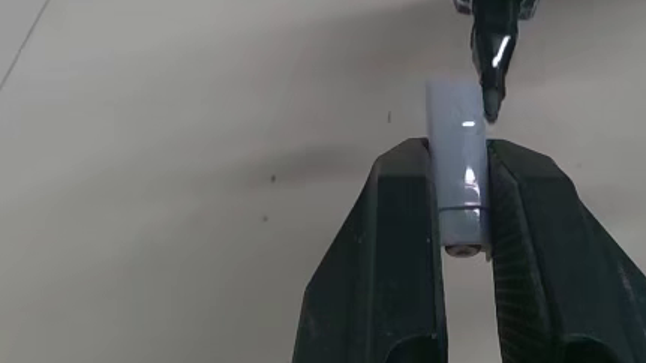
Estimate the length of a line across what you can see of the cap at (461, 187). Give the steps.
Physical span ≈ 2.8 cm
Edge pixels: (452, 78), (468, 256)
Span in the image = sqrt((468 - 452)^2 + (256 - 78)^2) = 179 px
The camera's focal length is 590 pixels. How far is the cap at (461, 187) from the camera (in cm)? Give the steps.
Depth = focal length * physical span / span in the image = 590 * 2.8 / 179 = 9.2 cm
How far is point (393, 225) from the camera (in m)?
0.072
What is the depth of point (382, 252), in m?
0.068
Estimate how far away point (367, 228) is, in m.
0.073
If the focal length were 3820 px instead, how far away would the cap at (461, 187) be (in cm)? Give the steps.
Depth = focal length * physical span / span in the image = 3820 * 2.8 / 179 = 59.8 cm
